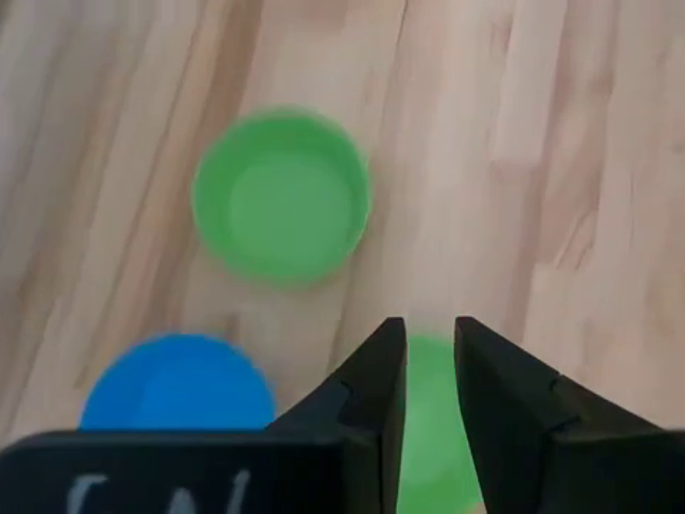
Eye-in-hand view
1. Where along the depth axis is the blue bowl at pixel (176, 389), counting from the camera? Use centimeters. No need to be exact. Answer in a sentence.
I'd say 33 centimeters.
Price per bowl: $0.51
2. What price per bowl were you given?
$0.51 per bowl
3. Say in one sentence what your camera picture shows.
It shows colourful round dishes on a wooden surface, seen from above with a dark gripper in the foreground.
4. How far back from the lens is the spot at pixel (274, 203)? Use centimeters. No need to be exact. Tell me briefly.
Maybe 35 centimeters.
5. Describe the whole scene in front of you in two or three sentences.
I'm looking down at a light wooden surface with two green items and one blue item on it; the green one farther from my gripper is clearly an empty bowl. My dark gripper fingers reach in from the bottom of the view, partly covering the other green item and the blue one. The image is somewhat blurry.
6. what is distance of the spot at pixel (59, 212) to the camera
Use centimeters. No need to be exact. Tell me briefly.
Somewhere near 36 centimeters.
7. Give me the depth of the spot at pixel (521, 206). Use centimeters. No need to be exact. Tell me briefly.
Approximately 35 centimeters.
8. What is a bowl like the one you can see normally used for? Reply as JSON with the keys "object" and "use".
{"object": "bowl", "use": "holding food or small items"}
